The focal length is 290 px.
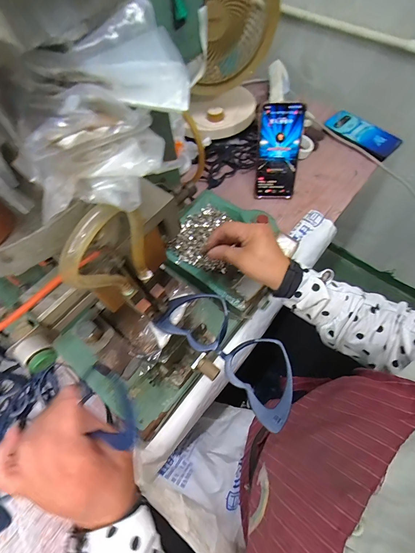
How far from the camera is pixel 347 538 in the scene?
0.196 meters

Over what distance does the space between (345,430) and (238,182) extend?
1.610 feet

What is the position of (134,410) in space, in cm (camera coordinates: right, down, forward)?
(-9.5, 17.5, 37.4)

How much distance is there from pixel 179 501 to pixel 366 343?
0.986 feet

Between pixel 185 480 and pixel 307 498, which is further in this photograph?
pixel 185 480

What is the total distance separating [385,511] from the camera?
0.198m

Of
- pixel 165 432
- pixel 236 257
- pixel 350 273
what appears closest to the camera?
pixel 236 257

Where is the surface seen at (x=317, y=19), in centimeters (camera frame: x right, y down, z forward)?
(29.8, -69.9, 78.0)

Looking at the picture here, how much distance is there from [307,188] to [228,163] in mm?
180

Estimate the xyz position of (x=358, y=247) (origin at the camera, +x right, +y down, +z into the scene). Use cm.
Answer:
(67.6, -12.8, 128.7)

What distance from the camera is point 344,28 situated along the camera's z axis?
737mm

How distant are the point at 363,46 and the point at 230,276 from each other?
2.518 ft

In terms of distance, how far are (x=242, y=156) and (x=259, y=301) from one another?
0.353 meters

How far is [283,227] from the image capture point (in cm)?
56.4

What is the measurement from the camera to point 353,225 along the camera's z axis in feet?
3.992

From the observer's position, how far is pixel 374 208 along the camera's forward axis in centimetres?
107.6

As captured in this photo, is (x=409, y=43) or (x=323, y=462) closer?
(x=323, y=462)

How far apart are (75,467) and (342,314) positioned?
0.309m

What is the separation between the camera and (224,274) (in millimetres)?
448

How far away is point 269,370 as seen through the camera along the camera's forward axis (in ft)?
3.077

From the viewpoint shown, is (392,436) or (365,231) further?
(365,231)

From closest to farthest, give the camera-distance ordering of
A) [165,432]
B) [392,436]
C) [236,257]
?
1. [392,436]
2. [236,257]
3. [165,432]

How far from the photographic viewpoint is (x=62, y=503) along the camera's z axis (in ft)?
0.672
